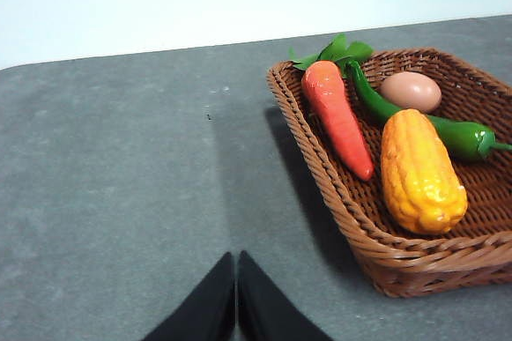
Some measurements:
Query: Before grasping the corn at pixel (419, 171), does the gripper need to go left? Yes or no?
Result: no
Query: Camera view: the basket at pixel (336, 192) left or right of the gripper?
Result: Hmm, right.
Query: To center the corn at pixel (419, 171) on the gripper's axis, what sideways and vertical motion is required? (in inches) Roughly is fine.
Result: Move 5 inches to the right and 1 inch down.
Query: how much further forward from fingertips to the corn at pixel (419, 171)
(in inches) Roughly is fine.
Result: That'd be 6 inches.
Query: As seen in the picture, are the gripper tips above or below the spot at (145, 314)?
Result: In the picture, the gripper tips are above the spot at (145, 314).
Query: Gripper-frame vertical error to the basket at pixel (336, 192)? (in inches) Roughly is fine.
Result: Shift 1 inch down.
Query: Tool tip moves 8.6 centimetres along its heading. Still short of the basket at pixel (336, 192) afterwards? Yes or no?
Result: yes
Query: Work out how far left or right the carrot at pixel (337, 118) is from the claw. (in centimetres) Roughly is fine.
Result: About 9 centimetres to the right, I think.
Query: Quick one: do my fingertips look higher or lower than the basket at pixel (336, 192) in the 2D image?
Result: In the 2D image, the fingertips appear lower than the basket at pixel (336, 192).
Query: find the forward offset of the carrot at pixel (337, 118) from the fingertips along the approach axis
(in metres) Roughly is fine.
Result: Roughly 0.25 metres ahead of the tips.
